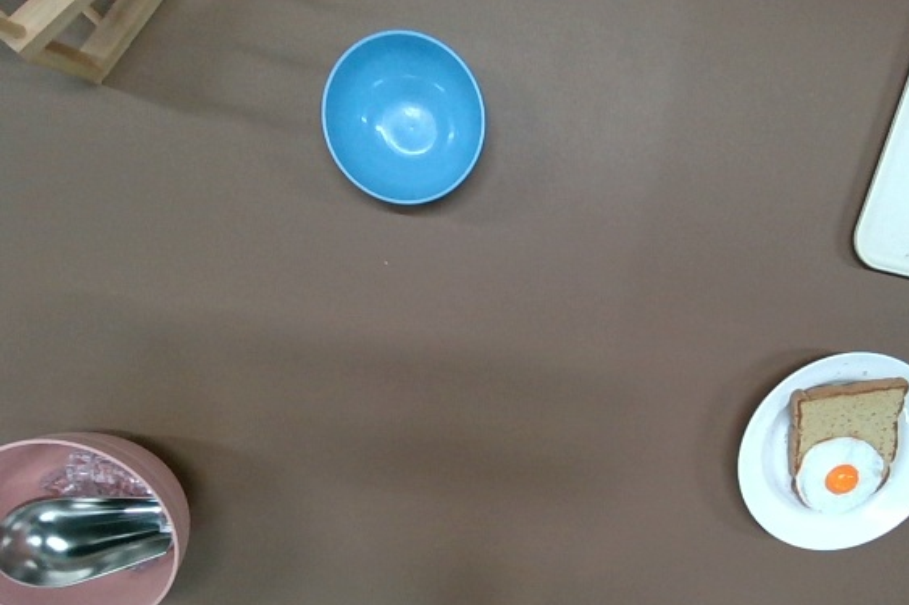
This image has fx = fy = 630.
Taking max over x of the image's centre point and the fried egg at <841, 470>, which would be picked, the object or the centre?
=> the object
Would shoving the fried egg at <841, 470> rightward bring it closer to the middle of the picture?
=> no
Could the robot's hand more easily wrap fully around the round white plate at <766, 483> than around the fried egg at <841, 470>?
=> no
